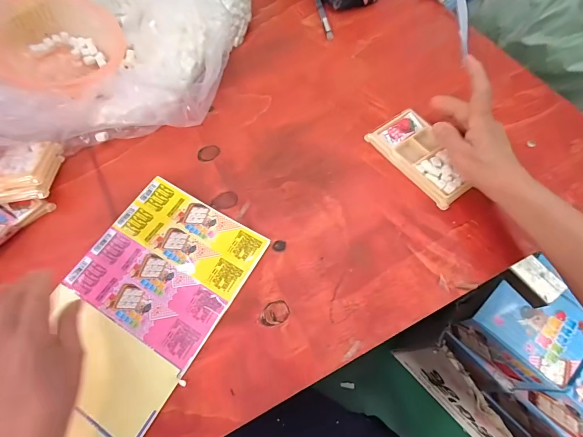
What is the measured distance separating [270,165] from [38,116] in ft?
0.96

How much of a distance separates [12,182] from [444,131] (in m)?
0.52

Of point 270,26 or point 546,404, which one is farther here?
point 546,404

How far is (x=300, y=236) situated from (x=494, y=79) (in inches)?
15.21

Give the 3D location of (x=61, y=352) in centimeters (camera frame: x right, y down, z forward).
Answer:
(-18.3, 10.7, 24.4)

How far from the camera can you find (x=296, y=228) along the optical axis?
391 mm

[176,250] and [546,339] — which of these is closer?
[176,250]

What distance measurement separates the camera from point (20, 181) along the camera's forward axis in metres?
0.36

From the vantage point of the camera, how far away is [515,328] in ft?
1.99

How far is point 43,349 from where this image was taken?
0.763 feet

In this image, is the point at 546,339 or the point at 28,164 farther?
the point at 546,339

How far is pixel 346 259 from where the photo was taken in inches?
14.78

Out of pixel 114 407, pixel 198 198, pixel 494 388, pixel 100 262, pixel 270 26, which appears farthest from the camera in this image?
pixel 494 388

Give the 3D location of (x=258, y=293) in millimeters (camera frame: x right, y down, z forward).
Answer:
(-38, 83, 353)

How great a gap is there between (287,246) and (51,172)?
31.4cm

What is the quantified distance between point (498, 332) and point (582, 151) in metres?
0.33

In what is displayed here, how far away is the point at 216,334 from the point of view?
33.3 centimetres

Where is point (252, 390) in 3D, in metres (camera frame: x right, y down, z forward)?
(-0.039, 0.169, 0.313)

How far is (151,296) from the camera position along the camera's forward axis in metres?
0.34

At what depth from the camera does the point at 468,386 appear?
648 mm

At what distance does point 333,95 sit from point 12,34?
452 millimetres

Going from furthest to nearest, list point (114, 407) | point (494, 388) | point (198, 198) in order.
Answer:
point (494, 388), point (198, 198), point (114, 407)

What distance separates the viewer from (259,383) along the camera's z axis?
316 millimetres
